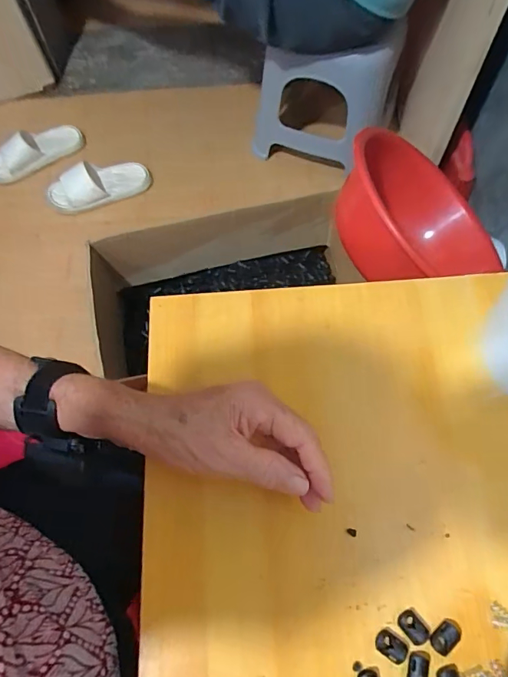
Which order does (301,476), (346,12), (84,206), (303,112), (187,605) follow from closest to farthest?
1. (301,476)
2. (187,605)
3. (346,12)
4. (84,206)
5. (303,112)

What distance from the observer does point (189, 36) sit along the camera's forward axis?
130.5cm

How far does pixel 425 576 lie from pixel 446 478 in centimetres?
7.5

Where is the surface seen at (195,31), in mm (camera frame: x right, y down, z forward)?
(-169, -886, 1312)

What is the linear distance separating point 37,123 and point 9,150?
0.537 ft

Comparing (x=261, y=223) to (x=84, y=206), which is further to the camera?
(x=84, y=206)

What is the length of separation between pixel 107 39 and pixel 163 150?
0.473 meters

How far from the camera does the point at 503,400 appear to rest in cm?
38.6

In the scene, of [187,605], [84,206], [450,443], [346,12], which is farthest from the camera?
[84,206]

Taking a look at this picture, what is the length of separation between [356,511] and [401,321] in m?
0.169

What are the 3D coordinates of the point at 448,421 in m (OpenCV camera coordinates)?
(0.164, 0.070, 0.384)

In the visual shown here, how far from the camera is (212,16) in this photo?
1308 mm

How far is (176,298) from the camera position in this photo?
42.9 centimetres

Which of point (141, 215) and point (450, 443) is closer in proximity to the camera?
point (450, 443)

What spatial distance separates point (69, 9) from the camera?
1335 mm

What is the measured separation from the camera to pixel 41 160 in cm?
111.5

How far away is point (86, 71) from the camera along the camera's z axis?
1.299 metres

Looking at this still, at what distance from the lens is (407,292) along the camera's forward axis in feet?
1.381

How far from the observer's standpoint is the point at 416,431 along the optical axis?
379 mm

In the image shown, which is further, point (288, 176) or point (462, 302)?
point (288, 176)

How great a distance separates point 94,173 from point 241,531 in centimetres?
96.1

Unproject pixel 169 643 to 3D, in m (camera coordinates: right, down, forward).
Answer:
(-0.060, 0.218, 0.326)

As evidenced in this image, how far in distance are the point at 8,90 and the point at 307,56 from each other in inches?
33.23
